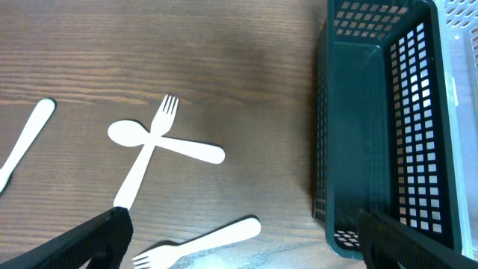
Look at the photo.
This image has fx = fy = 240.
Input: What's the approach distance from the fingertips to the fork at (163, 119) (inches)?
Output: 9.3 inches more.
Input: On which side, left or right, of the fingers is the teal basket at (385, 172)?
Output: Right for the teal basket at (385, 172).
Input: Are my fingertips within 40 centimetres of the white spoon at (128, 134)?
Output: Yes
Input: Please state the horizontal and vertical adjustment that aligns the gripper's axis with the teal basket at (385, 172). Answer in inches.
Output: You'd move 7.7 inches right and 4.5 inches down.
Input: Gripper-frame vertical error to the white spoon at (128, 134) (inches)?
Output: The gripper should go 2.7 inches down.
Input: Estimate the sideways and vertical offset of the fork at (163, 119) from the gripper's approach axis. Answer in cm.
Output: Move 10.6 centimetres left and 5.5 centimetres down.
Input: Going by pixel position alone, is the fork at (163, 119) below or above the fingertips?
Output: The fork at (163, 119) appears above the fingertips in the image.
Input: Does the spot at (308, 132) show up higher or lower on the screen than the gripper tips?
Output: In the picture, the spot at (308, 132) appears higher than the gripper tips.
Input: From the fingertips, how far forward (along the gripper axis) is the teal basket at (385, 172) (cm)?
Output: 19.8 centimetres from the fingertips.
